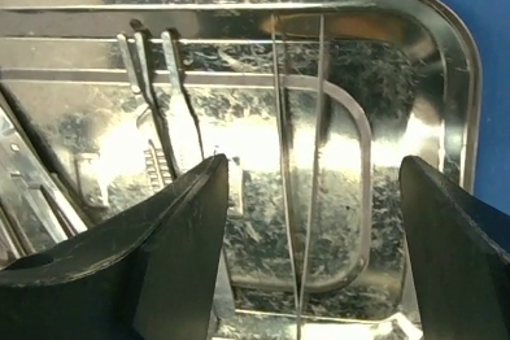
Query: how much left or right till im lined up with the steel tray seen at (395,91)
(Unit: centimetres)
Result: 2.9 cm right
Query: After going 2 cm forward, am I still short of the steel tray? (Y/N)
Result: Y
